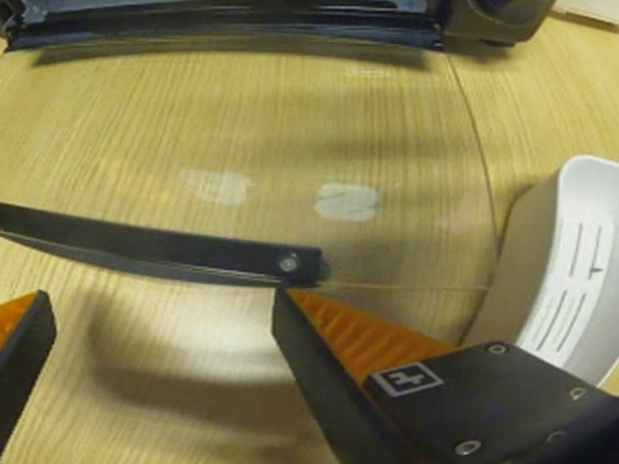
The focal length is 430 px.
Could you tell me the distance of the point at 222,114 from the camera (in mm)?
218

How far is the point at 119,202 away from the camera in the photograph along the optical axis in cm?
19.4

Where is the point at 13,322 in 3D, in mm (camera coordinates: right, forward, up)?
(-86, 106, -37)

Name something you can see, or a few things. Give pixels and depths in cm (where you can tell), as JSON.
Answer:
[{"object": "white slotted tray", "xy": [587, 262]}, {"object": "dark handle bar", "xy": [150, 245], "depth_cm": 18.0}]

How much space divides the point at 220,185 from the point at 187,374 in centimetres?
10.1

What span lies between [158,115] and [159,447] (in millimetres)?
196

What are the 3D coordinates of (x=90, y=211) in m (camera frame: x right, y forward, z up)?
(-0.107, 0.191, 0.009)

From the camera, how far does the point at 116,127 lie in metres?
0.22

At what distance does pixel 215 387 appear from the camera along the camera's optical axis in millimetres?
163

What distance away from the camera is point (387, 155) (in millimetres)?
207

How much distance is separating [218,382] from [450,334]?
0.10 meters

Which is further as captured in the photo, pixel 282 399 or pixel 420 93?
pixel 420 93

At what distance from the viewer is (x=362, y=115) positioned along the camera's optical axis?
21.7 cm

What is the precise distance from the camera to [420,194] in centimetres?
19.7

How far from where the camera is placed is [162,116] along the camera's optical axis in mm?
218

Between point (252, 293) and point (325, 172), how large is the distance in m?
0.07

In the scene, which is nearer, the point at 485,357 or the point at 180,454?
the point at 485,357

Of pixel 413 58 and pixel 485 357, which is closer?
pixel 485 357
